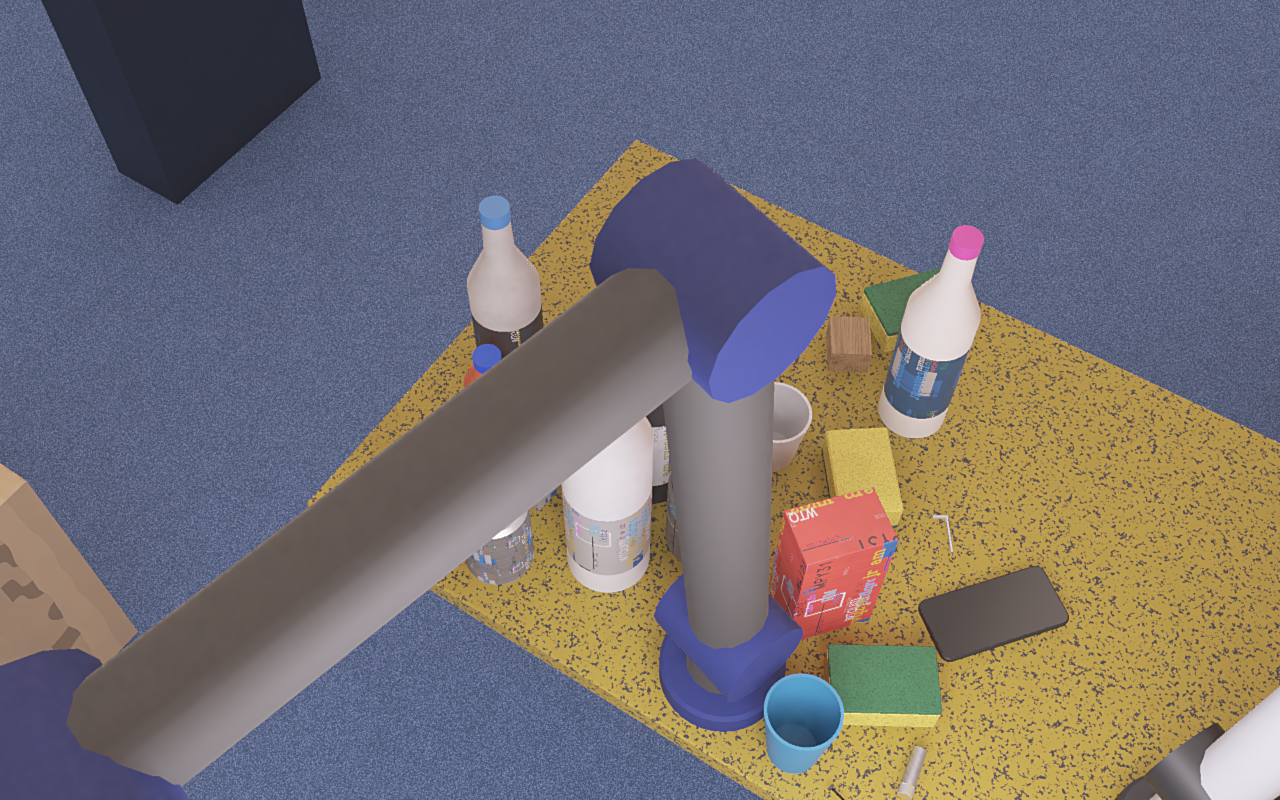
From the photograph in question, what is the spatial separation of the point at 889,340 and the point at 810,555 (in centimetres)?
41.4

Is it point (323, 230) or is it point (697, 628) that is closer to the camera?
point (697, 628)

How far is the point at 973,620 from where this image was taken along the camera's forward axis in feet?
4.465

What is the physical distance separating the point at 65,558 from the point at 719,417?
1382mm

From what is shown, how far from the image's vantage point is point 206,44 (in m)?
2.493

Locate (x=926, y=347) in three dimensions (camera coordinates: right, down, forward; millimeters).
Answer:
(295, -54, 1359)

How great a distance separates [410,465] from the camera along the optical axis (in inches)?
26.88

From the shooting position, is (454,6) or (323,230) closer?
(323,230)

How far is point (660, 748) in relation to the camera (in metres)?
2.027

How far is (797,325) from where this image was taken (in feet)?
2.432

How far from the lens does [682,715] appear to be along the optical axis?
1.299 metres

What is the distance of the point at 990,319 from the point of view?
5.218 ft

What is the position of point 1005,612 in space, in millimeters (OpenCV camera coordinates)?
(379, 220, 1366)

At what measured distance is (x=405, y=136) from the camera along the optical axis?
2751mm

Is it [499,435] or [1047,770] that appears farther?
[1047,770]

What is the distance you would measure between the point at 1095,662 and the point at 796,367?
0.462m

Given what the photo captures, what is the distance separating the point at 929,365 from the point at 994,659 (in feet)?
1.012
